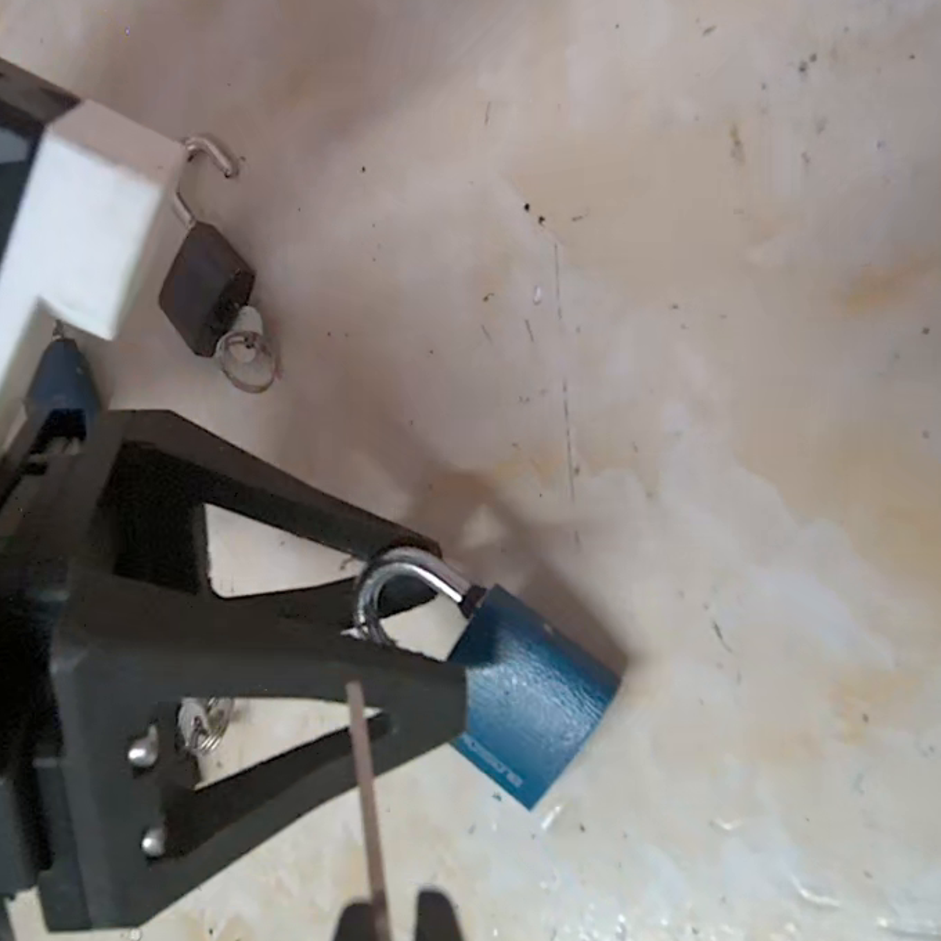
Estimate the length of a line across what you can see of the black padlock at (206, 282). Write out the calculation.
Real span ≈ 3.2 cm
Edges: (177, 330), (231, 245)
Span in pixels = sqrt((231 - 177)^2 + (330 - 245)^2) = 101 px
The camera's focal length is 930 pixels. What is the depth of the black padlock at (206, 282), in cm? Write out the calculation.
Depth = focal length * real span / span in pixels = 930 * 3.2 / 101 = 29.5 cm
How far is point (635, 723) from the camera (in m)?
0.207
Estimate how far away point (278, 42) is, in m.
0.290
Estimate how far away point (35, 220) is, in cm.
15.0
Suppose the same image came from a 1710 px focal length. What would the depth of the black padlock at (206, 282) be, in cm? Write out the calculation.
Depth = focal length * real span / span in pixels = 1710 * 3.2 / 101 = 54.2 cm
